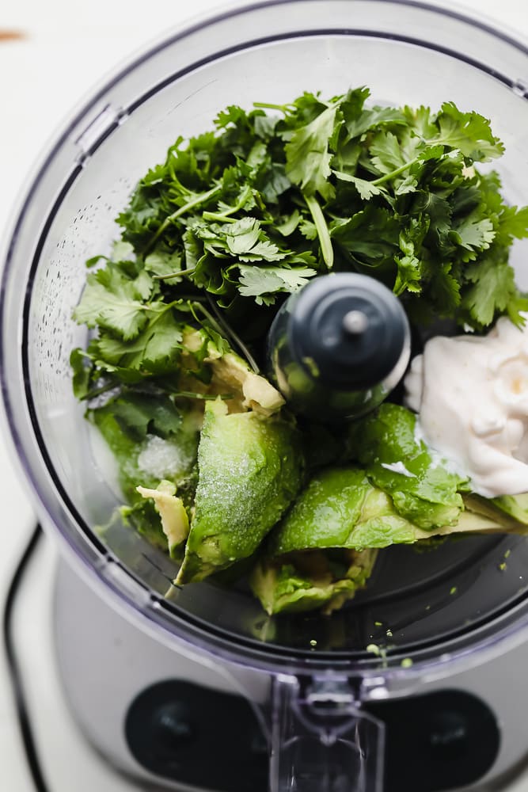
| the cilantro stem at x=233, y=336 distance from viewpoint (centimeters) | 38.1 |
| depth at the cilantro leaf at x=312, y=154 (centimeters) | 37.8 |
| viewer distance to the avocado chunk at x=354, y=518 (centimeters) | 36.9 |
